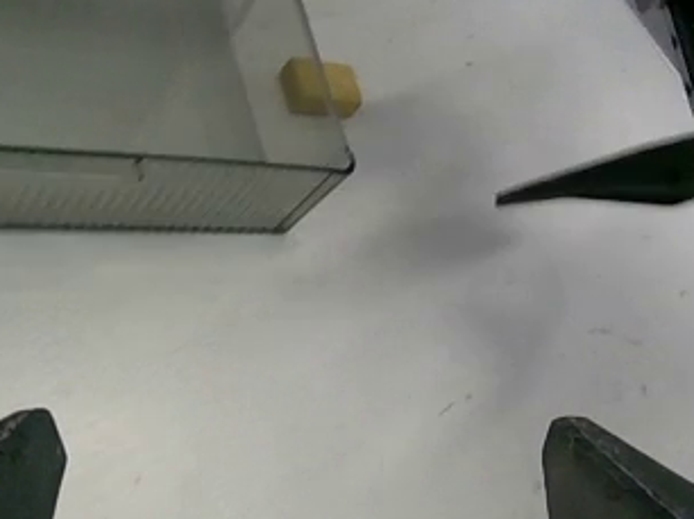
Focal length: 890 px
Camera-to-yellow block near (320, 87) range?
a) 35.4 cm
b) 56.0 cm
a
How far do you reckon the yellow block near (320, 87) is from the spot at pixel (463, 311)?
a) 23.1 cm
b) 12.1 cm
b
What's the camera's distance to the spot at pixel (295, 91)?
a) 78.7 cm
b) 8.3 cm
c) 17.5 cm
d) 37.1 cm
d
